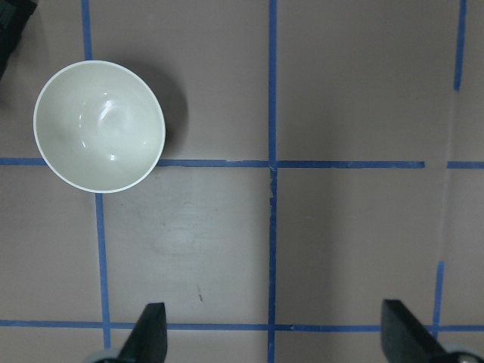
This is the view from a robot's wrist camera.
The gripper's remaining advance to be level with the bowl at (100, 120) is 32 cm.
Seen from the wrist camera, the bowl is offset from the fingertips by 21 cm to the left.
For the fingers to point right at the bowl, the wrist-cam view says move up.
